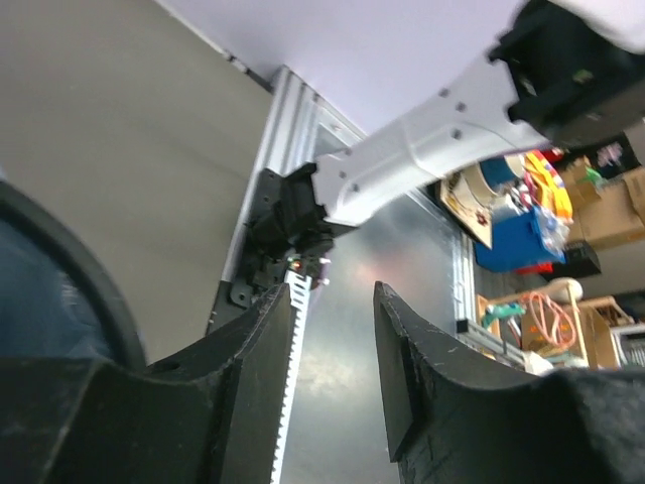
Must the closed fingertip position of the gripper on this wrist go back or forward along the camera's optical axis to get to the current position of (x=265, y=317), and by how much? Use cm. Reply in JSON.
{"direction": "back", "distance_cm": 4.1}

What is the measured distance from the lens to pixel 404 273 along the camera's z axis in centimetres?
71.8

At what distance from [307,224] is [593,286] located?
14.332 feet

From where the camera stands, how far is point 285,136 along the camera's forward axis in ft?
1.978

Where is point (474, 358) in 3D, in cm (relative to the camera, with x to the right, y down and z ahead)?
(2.9, 2.3, 7.9)

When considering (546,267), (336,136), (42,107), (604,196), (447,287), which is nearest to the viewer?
(42,107)

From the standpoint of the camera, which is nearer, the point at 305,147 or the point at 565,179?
the point at 305,147

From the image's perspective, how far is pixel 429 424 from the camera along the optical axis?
6.2 cm

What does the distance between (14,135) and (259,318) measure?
376 millimetres

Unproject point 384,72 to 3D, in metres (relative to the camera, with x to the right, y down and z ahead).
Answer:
(0.095, -0.286, 0.657)

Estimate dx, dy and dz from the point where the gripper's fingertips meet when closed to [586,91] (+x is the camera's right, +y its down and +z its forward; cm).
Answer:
(15.4, -11.0, 8.5)

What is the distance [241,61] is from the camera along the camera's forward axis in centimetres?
62.1

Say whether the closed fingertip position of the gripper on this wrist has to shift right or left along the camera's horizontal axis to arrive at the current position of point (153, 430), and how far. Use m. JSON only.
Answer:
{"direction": "left", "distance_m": 0.021}

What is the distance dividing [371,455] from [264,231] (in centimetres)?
33.7

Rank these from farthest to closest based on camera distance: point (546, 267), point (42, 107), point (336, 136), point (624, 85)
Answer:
1. point (546, 267)
2. point (336, 136)
3. point (42, 107)
4. point (624, 85)

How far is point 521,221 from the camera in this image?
2.638m

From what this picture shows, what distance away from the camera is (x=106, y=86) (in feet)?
1.391

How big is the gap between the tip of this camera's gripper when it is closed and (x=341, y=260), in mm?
461

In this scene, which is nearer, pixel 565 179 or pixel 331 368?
pixel 331 368

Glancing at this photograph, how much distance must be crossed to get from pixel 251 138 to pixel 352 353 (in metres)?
0.337

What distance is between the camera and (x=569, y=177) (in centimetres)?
368.6

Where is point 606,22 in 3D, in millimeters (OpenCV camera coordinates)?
(132, -105, 185)

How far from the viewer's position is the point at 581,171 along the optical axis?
11.981 ft

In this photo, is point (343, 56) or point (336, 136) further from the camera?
point (336, 136)

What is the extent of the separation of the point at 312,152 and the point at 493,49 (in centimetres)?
38.6

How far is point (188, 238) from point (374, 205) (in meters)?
0.213

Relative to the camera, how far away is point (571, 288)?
8.264ft
